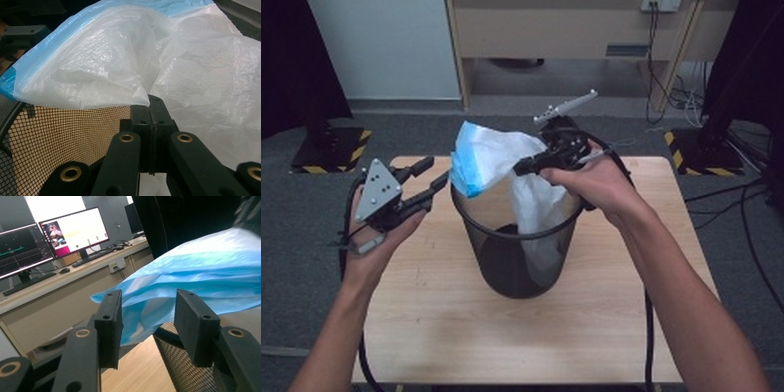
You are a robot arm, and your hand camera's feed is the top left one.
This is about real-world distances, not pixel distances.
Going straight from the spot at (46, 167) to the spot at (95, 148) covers 12.0 centimeters.
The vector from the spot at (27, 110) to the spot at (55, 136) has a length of 13.7 centimeters.
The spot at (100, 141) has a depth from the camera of 41.9 centimeters.
